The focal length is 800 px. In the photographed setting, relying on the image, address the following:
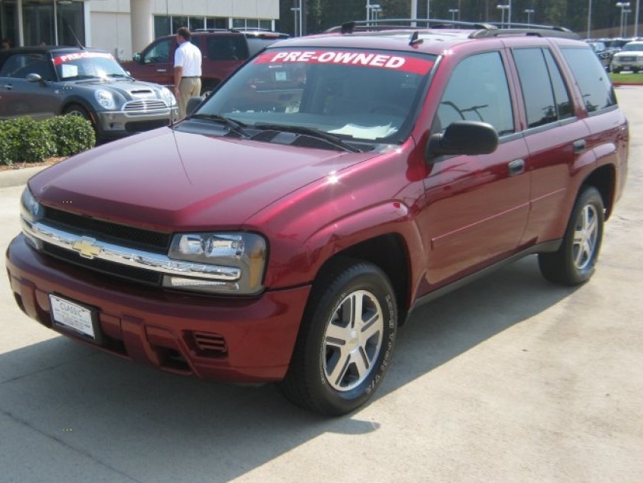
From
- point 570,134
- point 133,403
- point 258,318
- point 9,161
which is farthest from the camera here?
point 9,161

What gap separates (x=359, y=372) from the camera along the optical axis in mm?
4101

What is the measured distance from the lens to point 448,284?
4726 millimetres

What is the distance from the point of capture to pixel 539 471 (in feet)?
12.0

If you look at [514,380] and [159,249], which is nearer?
[159,249]

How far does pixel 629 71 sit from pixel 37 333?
47.6 meters

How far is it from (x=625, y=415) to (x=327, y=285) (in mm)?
1762

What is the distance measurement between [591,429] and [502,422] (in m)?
0.44

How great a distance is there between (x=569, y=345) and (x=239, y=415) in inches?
89.5

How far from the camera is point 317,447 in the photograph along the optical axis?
148 inches

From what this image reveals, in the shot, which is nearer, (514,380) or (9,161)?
(514,380)

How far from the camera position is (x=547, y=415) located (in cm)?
419

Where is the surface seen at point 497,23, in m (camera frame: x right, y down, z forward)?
(1.41, -1.74, 6.41)

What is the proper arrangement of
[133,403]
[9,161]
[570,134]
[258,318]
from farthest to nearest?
[9,161] > [570,134] > [133,403] > [258,318]

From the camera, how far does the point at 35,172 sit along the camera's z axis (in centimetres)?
966

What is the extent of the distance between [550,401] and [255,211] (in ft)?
6.53

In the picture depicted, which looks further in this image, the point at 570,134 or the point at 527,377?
the point at 570,134

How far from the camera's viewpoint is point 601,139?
6.20 m

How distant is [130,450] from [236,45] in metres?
16.3

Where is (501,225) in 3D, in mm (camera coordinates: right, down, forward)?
(1126, -98, 5047)

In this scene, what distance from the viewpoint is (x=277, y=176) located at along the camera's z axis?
3821 millimetres

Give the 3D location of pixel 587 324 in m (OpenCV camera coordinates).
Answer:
(1.81, 0.57, 5.53)

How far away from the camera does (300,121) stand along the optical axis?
4.69 meters
